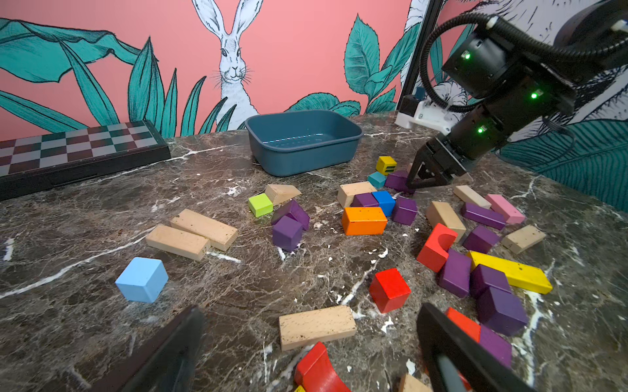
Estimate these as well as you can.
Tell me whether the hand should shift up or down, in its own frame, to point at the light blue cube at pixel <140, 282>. down
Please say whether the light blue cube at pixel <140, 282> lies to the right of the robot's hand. No.
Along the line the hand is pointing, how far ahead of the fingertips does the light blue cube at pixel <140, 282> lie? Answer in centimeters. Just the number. 9.0
